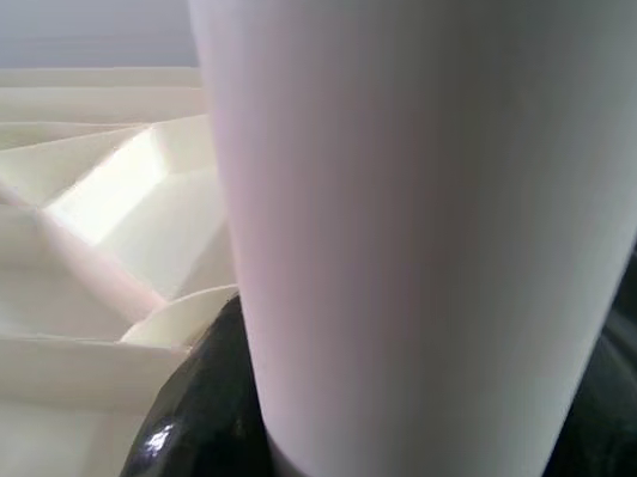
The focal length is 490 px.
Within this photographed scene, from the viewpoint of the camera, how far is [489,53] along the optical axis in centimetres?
4.1

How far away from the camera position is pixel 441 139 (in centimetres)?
4.5

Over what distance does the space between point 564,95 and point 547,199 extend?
0.40 inches

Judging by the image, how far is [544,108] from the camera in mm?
43

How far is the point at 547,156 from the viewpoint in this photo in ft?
0.147

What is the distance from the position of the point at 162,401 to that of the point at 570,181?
0.052 m

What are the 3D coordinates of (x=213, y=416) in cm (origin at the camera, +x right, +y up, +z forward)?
(-1.2, -2.1, 5.7)

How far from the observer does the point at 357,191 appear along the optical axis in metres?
0.049

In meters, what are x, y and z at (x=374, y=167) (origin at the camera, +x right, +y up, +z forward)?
(0.005, 0.007, 0.047)

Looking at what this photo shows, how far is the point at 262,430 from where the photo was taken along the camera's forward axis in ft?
0.203

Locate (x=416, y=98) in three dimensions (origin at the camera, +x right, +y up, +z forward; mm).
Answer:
(9, 13, 43)

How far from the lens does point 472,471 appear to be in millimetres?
54

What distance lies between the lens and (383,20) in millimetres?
41

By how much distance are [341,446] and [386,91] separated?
0.125ft

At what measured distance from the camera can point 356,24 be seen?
0.137 feet

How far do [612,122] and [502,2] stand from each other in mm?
16

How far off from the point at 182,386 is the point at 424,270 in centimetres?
3.3
